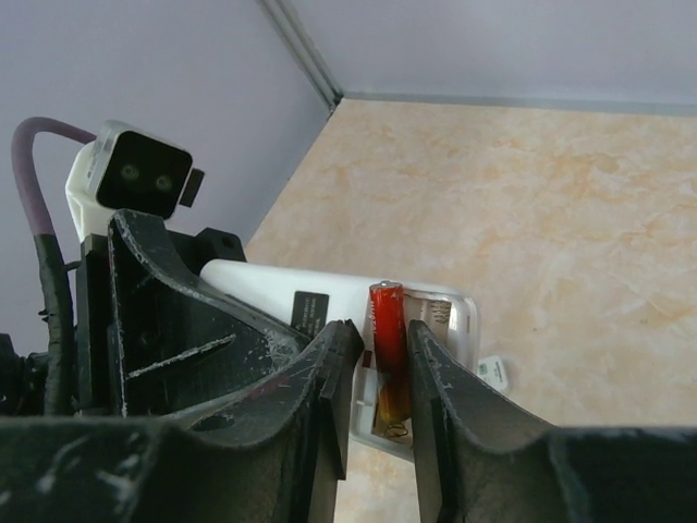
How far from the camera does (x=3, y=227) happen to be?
1.819 feet

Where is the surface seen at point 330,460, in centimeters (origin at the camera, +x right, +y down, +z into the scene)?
(-0.4, 4.5, 10.8)

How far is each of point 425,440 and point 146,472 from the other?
0.254ft

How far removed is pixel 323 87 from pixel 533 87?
380mm

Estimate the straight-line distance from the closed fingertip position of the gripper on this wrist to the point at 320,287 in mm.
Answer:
29

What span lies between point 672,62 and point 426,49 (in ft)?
1.045

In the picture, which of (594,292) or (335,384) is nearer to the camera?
(335,384)

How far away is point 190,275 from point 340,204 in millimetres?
511

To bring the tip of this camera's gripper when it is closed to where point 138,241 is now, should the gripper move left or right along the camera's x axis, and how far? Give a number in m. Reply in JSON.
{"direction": "left", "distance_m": 0.097}

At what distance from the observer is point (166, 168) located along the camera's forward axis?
253 millimetres

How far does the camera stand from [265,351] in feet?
0.545

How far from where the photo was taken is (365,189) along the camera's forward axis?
69.1cm

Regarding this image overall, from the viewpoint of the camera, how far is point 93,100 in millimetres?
594

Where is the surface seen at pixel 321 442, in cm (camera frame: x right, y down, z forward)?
(-0.5, 3.6, 9.3)

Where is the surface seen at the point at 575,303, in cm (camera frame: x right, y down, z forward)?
(23.3, 4.3, 46.3)

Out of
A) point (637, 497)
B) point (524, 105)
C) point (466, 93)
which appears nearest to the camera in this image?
point (637, 497)

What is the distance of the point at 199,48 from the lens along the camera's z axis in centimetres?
68.1

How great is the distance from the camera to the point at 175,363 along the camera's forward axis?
18.7cm

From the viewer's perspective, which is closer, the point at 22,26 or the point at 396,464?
the point at 396,464

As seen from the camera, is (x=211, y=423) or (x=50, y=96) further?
(x=50, y=96)

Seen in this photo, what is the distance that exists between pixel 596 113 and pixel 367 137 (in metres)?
0.334

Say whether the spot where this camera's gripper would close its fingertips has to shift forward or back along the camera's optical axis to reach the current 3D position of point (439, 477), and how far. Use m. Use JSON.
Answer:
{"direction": "back", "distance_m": 0.070}

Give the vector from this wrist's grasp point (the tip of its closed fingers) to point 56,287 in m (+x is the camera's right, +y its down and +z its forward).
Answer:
(-0.119, -0.012, 0.037)

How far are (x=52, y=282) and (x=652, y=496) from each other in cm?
20.3

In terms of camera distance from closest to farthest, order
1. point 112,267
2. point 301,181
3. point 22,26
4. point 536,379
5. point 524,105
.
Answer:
point 112,267 → point 536,379 → point 22,26 → point 524,105 → point 301,181

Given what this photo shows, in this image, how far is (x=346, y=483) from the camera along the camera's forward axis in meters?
0.481

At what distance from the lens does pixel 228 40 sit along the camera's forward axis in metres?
0.711
